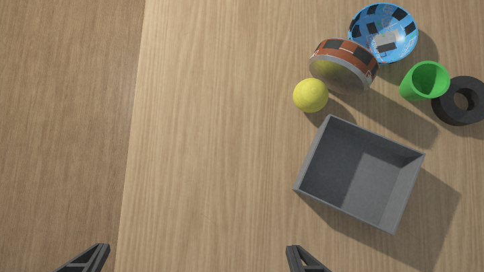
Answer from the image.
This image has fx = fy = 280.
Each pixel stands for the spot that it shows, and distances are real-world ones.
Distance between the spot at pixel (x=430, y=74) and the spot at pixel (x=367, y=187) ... 17.6 centimeters
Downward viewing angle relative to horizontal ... 80 degrees
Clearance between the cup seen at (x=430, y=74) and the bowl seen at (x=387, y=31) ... 1.9 centimeters
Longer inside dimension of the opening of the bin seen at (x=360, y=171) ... 12.1 centimeters
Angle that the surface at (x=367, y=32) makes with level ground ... 0 degrees
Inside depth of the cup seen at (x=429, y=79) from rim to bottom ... 3.9 centimeters
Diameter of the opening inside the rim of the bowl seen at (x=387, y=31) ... 8.7 centimeters
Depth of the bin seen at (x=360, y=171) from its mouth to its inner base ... 4.2 centimeters
